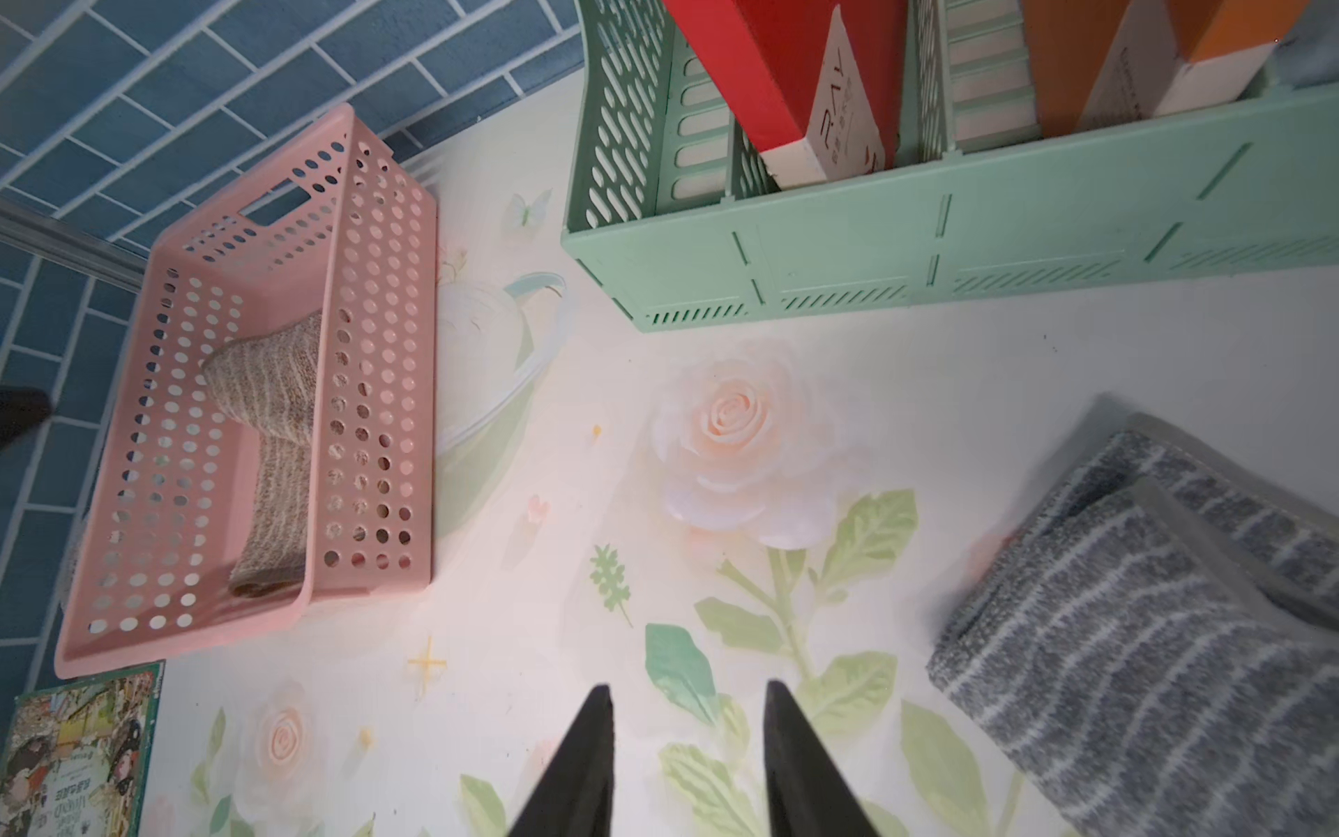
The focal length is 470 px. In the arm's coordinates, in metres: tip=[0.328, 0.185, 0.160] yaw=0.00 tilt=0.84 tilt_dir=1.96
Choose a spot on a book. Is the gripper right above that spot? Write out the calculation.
Book: at (802, 62)
Spot straight below the gripper: (795, 633)
Offset right in the picture ≈ 0.034 m
Offset up in the picture ≈ 0.185 m
Picture right, in the arm's axes = (cos(yaw), sin(yaw)) = (cos(0.00), sin(0.00)) = (1.000, 0.000)
Picture up, in the arm's axes = (-sin(yaw), cos(yaw)) = (0.000, 1.000)
Move = offset right * picture right + offset up * picture up = 0.034 * (1.000, 0.000) + 0.185 * (0.000, 1.000) = (0.034, 0.185) m
New position = tip + move = (0.328, 0.185) + (0.034, 0.185) = (0.362, 0.370) m
Distance to move = sqrt(0.034^2 + 0.185^2) = 0.188 m
Lined up (within 0.02 m)? 0.188 >= 0.02, so no
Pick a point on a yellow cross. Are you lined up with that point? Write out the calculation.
Yellow cross: at (425, 660)
Spot straight below the gripper: (795, 633)
Offset right in the picture ≈ -0.237 m
Offset up in the picture ≈ -0.025 m
Picture right, in the arm's axes = (cos(yaw), sin(yaw)) = (cos(0.00), sin(0.00)) = (1.000, 0.000)
Picture up, in the arm's axes = (-sin(yaw), cos(yaw)) = (0.000, 1.000)
Move = offset right * picture right + offset up * picture up = -0.237 * (1.000, 0.000) + (-0.025) * (0.000, 1.000) = (-0.237, -0.025) m
New position = tip + move = (0.328, 0.185) + (-0.237, -0.025) = (0.091, 0.160) m
Distance to move = sqrt((-0.237)^2 + (-0.025)^2) = 0.238 m
Lined up (within 0.02 m)? 0.238 >= 0.02, so no
